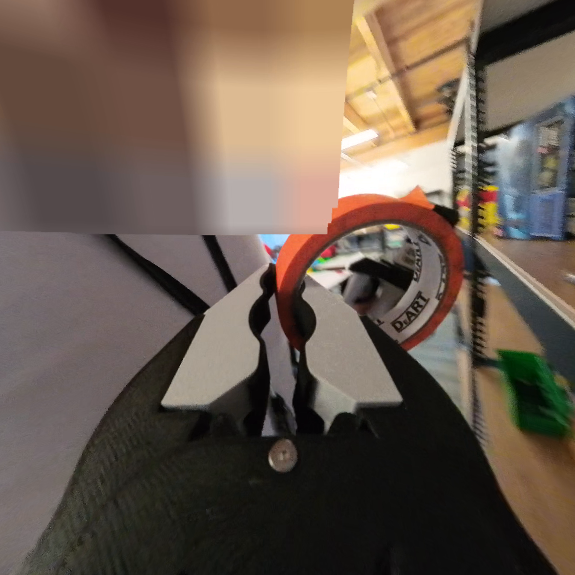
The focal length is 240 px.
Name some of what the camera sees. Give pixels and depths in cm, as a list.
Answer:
- blurred green block (535, 392): 77.9 cm
- white printed core (429, 280): 14.2 cm

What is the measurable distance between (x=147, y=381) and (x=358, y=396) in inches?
2.36

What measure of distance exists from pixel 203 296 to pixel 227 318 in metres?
0.15

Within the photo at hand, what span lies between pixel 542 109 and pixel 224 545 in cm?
236.3

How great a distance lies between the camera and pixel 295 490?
1.78 inches

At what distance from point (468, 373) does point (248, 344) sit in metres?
2.25

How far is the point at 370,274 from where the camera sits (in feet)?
0.78

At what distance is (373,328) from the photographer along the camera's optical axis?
8.8 cm

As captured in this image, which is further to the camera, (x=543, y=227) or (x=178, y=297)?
(x=543, y=227)

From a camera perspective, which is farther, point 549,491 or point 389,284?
point 549,491

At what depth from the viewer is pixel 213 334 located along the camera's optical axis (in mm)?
86

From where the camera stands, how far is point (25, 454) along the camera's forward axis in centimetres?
13.0

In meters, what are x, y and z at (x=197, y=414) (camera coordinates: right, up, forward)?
(-0.023, -0.033, 0.062)

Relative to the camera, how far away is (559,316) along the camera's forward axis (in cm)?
20.8

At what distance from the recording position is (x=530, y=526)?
464 mm

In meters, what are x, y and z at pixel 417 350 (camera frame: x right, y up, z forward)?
(1.285, -0.621, 2.377)

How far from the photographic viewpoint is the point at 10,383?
12.9 cm

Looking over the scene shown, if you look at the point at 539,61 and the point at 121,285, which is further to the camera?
the point at 539,61
